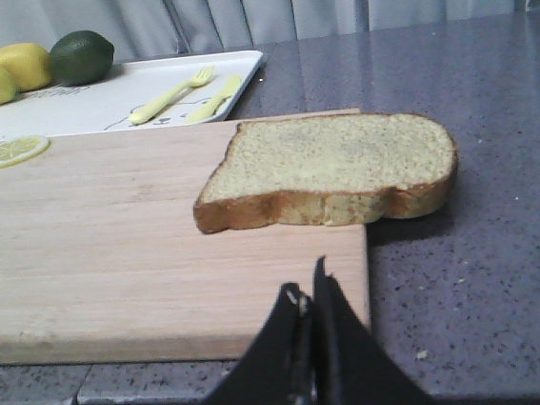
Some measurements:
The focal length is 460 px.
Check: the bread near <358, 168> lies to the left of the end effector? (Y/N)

N.

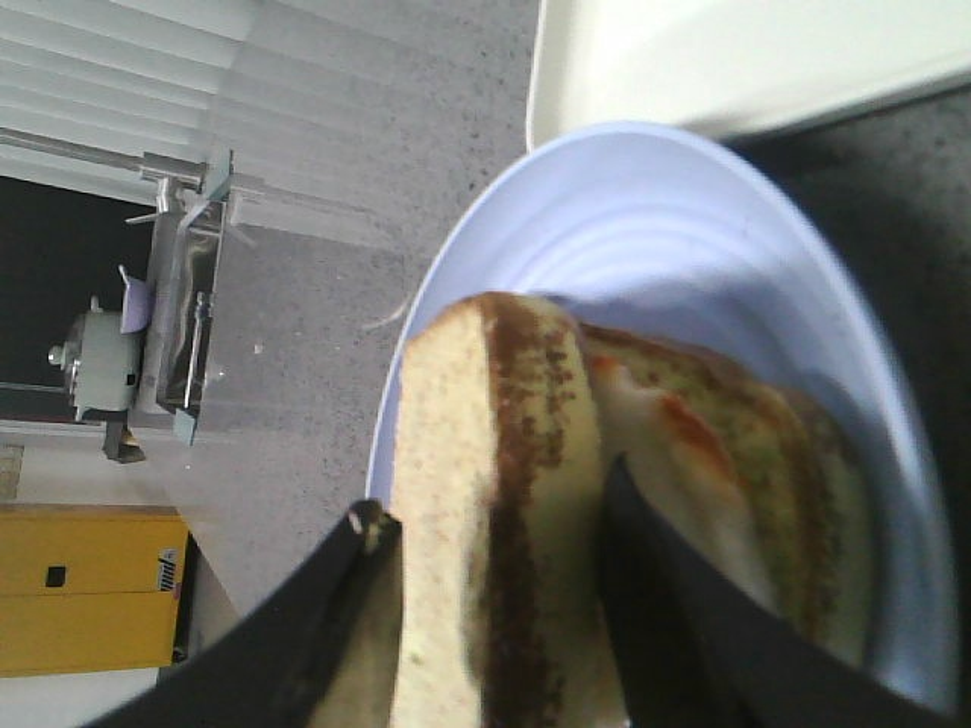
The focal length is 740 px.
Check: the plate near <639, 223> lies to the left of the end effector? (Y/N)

N.

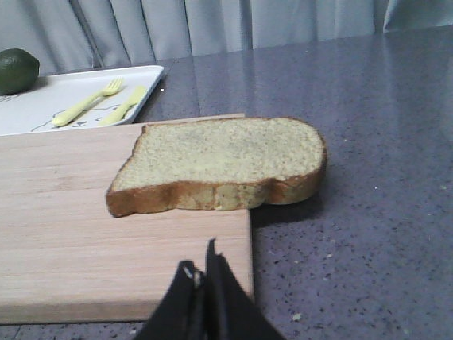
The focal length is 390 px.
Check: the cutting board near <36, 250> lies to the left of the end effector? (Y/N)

Y.

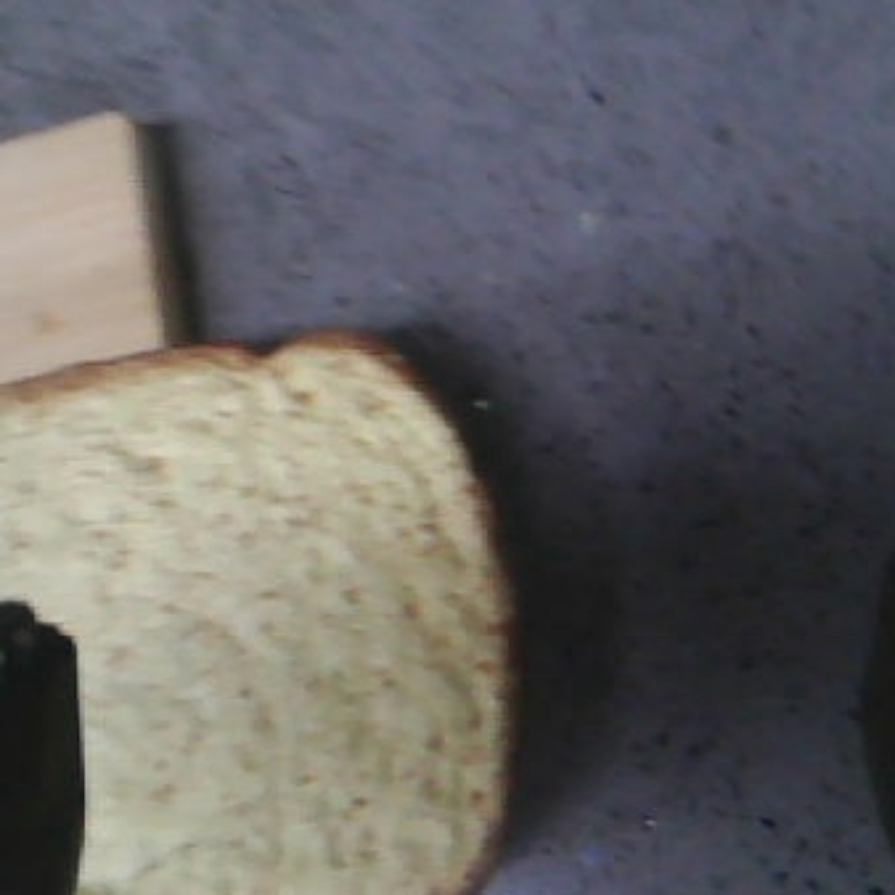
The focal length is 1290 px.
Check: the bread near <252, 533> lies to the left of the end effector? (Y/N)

Y.

